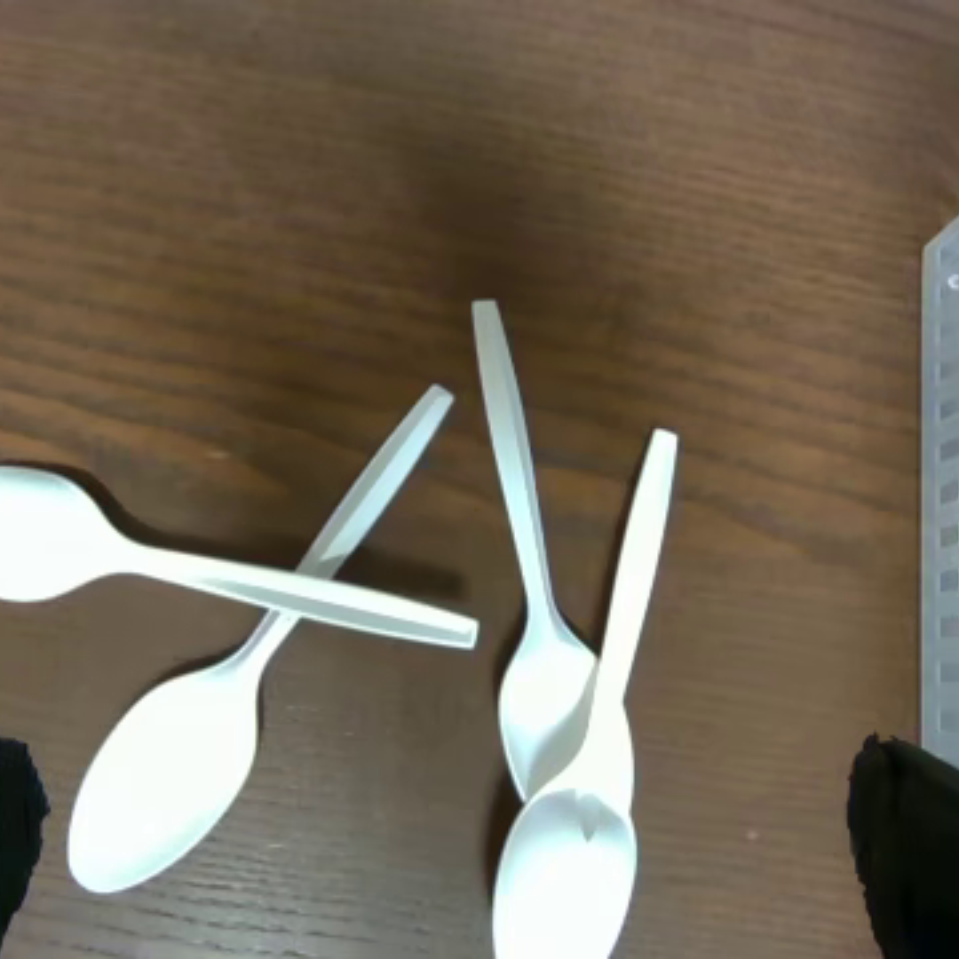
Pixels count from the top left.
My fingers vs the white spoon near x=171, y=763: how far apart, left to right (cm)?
7.0 cm to the left.

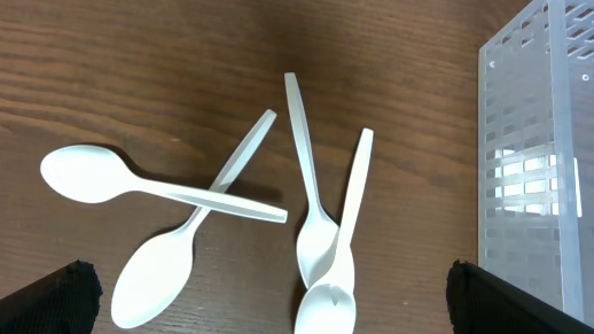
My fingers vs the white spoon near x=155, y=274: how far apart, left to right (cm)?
7.0 cm to the left.

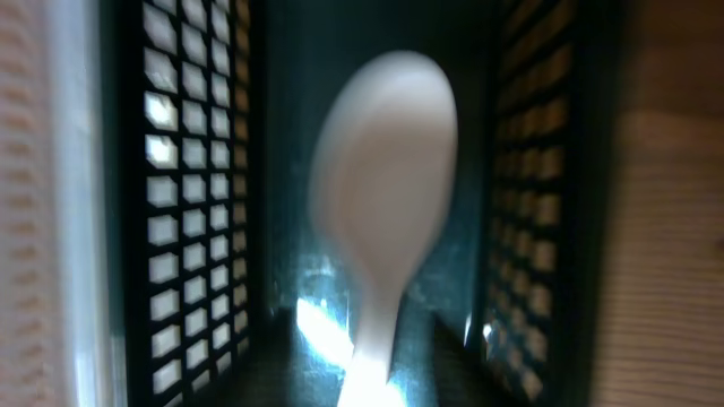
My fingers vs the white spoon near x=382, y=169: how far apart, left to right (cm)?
1.0 cm to the right.

